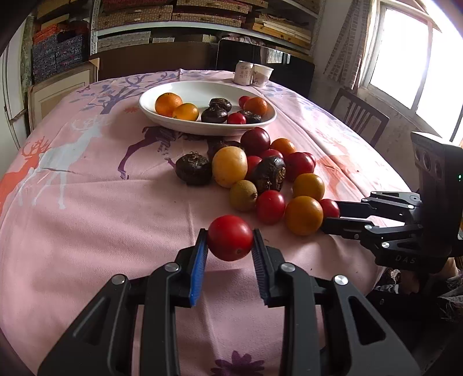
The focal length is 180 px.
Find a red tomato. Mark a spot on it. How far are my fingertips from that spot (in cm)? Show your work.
Where the fingertips would meet: pixel (228, 237), depth ~ 13.1 cm
Red tomato: pixel (230, 238), depth ~ 10.4 cm
Forward = object depth - fingertip depth = 10.4 - 13.1 = -2.7 cm
Right of the fingertips ~ 0.1 cm
Down from the fingertips ~ -0.6 cm
Distance = sqrt(forward**2 + right**2 + down**2) = sqrt((-2.7)**2 + 0.1**2 + (-0.6)**2) = 2.8 cm
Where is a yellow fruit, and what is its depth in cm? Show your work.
Location: (229, 161)
Edge pixels: (229, 146), (229, 187)
Span in pixels = 187 - 146 = 41 px
True span ~ 4.1 cm
Distance from the camera = focal length * true span / span in pixels = 180 * 4.1 / 41 = 18.0 cm
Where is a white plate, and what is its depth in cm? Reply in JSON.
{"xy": [198, 93], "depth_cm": 37.4}
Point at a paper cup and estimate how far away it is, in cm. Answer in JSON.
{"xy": [261, 76], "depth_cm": 54.1}
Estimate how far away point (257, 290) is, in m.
0.111
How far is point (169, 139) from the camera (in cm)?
24.2
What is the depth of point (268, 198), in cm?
15.8
